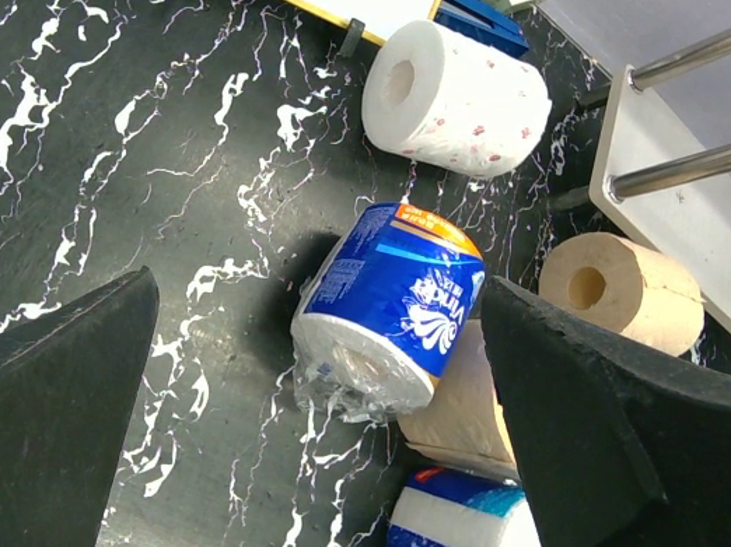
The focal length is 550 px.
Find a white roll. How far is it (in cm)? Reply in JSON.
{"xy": [451, 102], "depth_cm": 40.8}
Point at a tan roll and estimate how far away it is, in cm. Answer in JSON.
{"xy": [616, 284], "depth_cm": 48.3}
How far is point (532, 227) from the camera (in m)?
0.573
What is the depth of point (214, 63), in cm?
42.1
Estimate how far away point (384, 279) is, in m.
0.346
